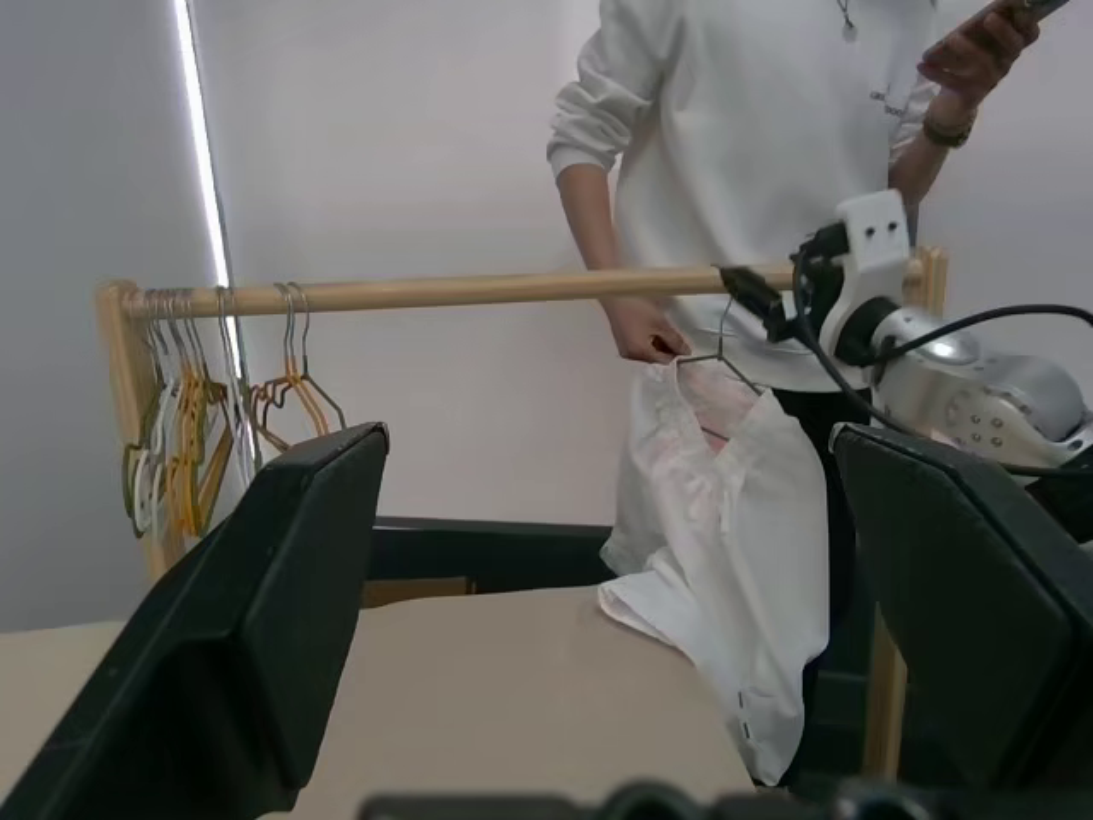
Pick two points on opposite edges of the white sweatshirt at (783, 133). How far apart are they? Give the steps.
True span ≈ 47.1 cm
Opposite edges: (554, 133), (914, 133)
Apparent span = 914 - 554 = 360 px
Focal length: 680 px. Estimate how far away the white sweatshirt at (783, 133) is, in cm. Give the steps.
Distance = focal length * true span / apparent span = 680 * 47.1 / 360 = 89.0 cm
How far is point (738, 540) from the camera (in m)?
0.606
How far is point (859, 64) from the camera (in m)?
0.836
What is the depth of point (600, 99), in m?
0.862
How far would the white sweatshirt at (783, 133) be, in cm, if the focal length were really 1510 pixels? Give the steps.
Distance = focal length * true span / apparent span = 1510 * 47.1 / 360 = 197.6 cm
